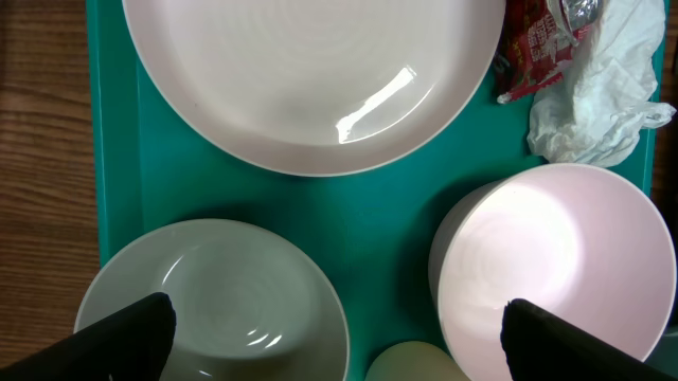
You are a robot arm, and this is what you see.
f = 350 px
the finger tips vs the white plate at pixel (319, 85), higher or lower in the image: lower
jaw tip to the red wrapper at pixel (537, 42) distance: 15cm
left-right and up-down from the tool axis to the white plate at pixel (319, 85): 1cm left; 4cm up
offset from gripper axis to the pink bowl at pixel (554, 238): 13cm right; 4cm down
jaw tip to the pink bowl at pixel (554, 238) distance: 17cm
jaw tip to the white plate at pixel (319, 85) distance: 13cm
